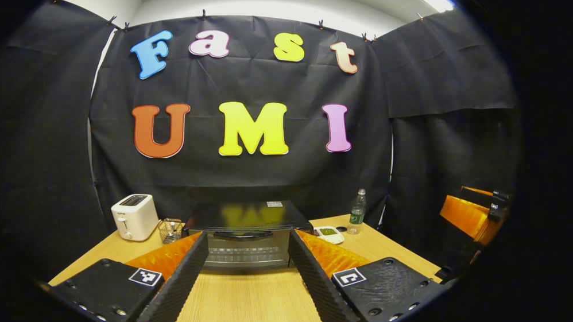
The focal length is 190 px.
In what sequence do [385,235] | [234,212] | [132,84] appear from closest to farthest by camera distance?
1. [234,212]
2. [132,84]
3. [385,235]

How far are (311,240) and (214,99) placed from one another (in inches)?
31.88

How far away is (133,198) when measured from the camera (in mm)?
499

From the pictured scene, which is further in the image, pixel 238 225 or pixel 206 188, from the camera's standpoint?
pixel 206 188

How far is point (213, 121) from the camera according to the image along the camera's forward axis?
747mm

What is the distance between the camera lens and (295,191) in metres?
0.846

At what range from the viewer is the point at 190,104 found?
716mm

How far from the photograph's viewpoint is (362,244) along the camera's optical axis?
21.53 inches

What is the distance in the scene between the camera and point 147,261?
0.070 metres

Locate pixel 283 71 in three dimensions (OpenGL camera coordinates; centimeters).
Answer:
(0.3, 52.1, -84.4)

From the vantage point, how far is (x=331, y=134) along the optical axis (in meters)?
0.880

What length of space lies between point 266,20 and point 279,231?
3.976 ft

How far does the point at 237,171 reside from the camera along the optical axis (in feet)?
2.543

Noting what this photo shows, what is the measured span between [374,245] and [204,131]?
0.859 meters

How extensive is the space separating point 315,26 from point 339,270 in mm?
1364

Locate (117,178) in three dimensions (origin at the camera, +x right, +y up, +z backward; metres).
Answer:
(-0.793, -0.107, -0.592)

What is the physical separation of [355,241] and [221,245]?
0.460m

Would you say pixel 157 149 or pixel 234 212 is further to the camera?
pixel 157 149

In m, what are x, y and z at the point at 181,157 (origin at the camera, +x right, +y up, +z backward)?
(-0.456, 0.015, -0.703)

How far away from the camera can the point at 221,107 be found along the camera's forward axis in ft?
2.481

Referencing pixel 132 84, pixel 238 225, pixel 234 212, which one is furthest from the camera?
pixel 132 84

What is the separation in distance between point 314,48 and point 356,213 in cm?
101.0

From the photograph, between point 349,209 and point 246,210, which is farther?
point 349,209
